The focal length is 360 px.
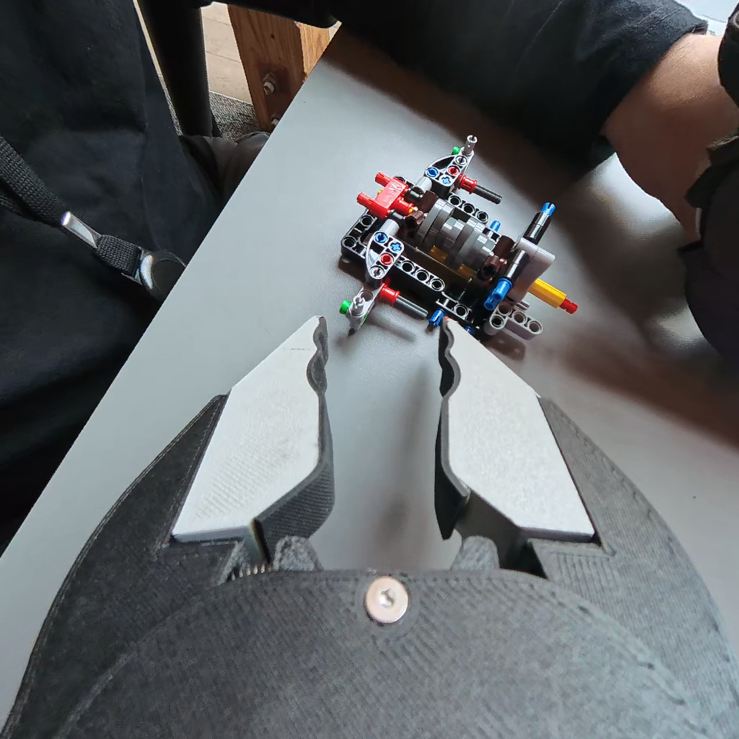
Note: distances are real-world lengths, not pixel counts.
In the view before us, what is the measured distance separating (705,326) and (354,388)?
0.500 ft

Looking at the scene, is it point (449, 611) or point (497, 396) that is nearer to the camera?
point (449, 611)

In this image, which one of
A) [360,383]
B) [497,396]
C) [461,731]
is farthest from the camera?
[360,383]

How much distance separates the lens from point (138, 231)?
204 mm

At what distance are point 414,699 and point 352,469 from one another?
0.111 meters

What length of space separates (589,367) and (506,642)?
158mm

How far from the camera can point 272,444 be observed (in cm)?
8.1

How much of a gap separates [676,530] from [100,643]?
0.646 feet

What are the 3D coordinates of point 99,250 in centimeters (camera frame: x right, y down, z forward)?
(-13.0, -5.9, 17.5)

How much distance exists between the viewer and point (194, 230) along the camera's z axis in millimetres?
256

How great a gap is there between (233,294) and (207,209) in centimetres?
15.2

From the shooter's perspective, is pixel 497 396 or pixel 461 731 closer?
pixel 461 731

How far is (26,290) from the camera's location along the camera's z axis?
164 mm

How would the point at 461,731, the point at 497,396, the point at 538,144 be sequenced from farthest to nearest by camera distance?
1. the point at 538,144
2. the point at 497,396
3. the point at 461,731

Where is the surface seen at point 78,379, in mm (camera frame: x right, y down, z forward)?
(-151, 4, 193)

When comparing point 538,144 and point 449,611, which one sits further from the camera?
point 538,144

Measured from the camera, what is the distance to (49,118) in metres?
0.164

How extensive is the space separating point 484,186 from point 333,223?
9.2 cm

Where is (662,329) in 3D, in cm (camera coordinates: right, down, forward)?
(15.4, -2.2, 17.9)

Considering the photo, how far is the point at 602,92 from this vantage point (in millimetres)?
161

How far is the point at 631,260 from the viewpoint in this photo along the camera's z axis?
0.191m

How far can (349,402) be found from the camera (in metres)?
0.161

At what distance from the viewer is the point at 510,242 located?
153 mm
